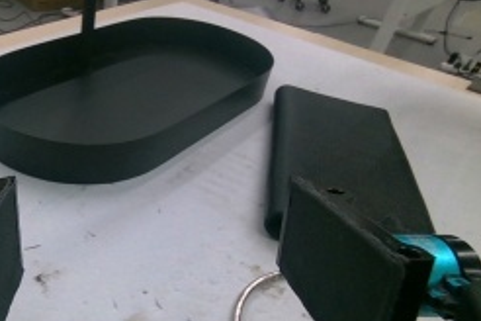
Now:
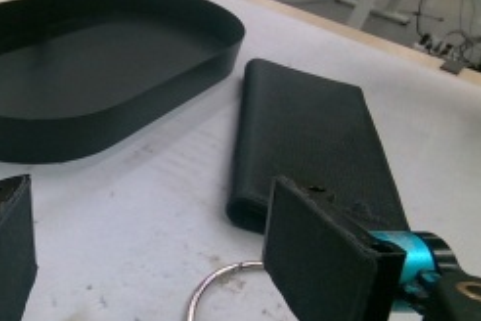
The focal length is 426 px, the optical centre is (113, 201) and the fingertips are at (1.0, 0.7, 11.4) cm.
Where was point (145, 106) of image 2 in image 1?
[186, 131]
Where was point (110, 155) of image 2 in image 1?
[155, 176]
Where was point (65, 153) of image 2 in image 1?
[115, 174]
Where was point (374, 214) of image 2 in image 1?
[404, 227]
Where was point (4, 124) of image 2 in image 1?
[63, 149]
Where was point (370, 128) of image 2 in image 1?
[397, 148]
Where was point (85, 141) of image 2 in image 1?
[132, 163]
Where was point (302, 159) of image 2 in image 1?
[333, 177]
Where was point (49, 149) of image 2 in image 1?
[100, 171]
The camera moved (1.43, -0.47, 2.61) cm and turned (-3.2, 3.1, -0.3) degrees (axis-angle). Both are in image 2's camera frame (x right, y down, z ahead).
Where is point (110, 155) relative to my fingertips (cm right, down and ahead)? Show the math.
Match in image 1: (155, 176)
Lens distortion: small
Corrected for the turn = (155, 176) rotated by (3.2, -3.1, 0.3) degrees = (132, 152)
Parallax in x = 132 - 110 = 22 px
Pixels from centre = 132 - 113 = 19 px
Depth = (focal length × move right - pixels from centre × move ahead) / parallax = (426 × 1.43 - 19 × 2.61) / 22 = (609.18 - 49.59) / 22 = 559.59 / 22 = 25.4 cm
Right of the camera = (x - centre x) × depth / focal length = (110 - 113) × 25.4 / 426 = -0.2 cm
Down from the camera = (y - centre y) × depth / focal length = (155 - 201) × 25.4 / 426 = -2.7 cm
Offset = (right, down, depth) - fingertips = (-0.2, -2.7, 25.4) - (1.0, 0.7, 11.4) = (-1.2, -3.4, 14.0) cm
If I closed now, would that point be between the fingertips? no
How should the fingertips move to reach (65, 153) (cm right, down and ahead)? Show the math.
Match in image 1: (115, 174)
Lens distortion: small
Corrected for the turn = (115, 174) rotated by (3.2, -3.1, 0.3) degrees = (92, 150)
Parallax in x = 92 - 65 = 27 px
Pixels from centre = 92 - 113 = -21 px
Depth = (focal length × move right - pixels from centre × move ahead) / parallax = (426 × 1.43 - (-21) × 2.61) / 27 = (609.18 - (-54.81)) / 27 = 663.99 / 27 = 24.6 cm
Right of the camera = (x - centre x) × depth / focal length = (65 - 113) × 24.6 / 426 = -2.8 cm
Down from the camera = (y - centre y) × depth / focal length = (153 - 201) × 24.6 / 426 = -2.8 cm
Offset = (right, down, depth) - fingertips = (-2.8, -2.8, 24.6) - (1.0, 0.7, 11.4) = (-3.8, -3.5, 13.2) cm
If I closed now, would that point be between the fingertips? no
